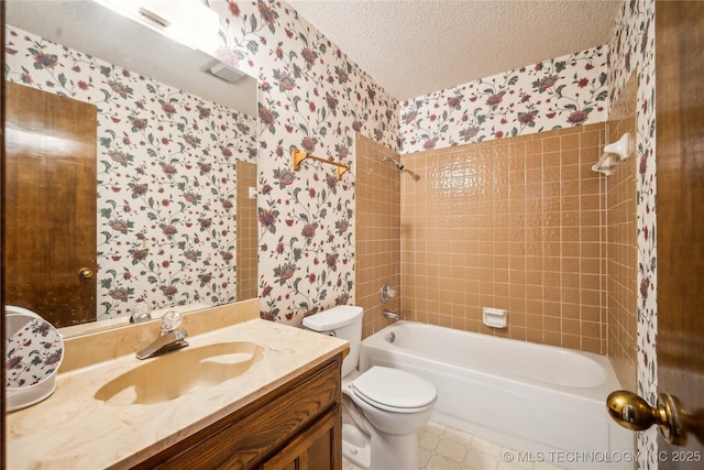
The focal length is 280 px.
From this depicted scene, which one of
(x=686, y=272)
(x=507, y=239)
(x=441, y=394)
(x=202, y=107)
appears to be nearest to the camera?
(x=686, y=272)

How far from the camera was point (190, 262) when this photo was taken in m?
1.12

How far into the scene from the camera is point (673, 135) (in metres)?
0.40

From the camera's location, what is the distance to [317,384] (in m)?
0.90

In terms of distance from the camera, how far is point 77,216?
0.85m

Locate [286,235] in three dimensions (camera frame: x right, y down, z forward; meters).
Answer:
(-0.35, 0.00, 1.52)

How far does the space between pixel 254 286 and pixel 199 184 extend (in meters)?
0.51

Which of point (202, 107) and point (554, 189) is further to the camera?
point (554, 189)

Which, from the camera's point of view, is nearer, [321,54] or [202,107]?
[202,107]

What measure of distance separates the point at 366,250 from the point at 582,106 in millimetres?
1775

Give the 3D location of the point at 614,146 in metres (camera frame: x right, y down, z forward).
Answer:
(1.33, -0.45, 1.44)

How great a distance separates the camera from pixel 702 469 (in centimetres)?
32

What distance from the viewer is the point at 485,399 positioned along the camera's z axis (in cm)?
167

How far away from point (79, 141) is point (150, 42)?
1.47ft

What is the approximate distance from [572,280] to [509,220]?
57 cm

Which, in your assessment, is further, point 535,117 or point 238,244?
point 535,117

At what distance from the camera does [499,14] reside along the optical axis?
1574 mm

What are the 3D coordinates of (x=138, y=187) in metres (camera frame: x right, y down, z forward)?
(-0.73, -0.16, 0.97)

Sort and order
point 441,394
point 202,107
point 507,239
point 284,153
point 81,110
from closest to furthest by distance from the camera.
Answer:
point 81,110, point 202,107, point 284,153, point 441,394, point 507,239

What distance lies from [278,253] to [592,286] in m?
2.06

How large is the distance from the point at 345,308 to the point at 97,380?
118 cm

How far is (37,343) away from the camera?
72 centimetres

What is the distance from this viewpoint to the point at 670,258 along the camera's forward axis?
42 centimetres
